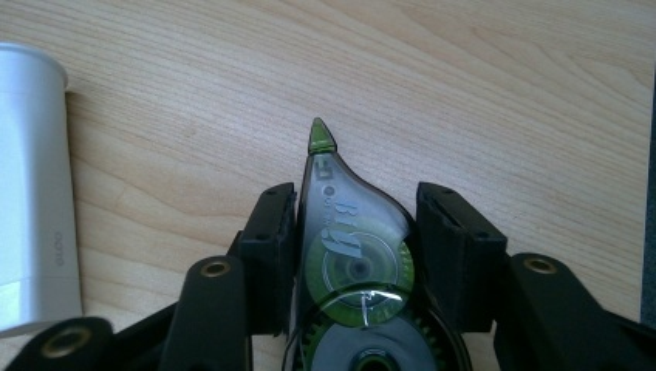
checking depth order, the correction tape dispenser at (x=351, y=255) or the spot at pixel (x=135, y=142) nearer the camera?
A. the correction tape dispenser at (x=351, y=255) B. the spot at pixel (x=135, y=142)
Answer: A
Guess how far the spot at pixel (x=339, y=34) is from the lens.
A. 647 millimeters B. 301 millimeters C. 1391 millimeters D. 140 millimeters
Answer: D
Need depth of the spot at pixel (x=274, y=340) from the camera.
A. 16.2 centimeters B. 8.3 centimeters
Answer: B
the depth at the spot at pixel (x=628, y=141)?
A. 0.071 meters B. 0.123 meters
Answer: B
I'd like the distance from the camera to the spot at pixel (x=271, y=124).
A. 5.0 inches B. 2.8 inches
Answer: A
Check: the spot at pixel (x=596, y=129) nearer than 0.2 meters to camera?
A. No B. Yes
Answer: B
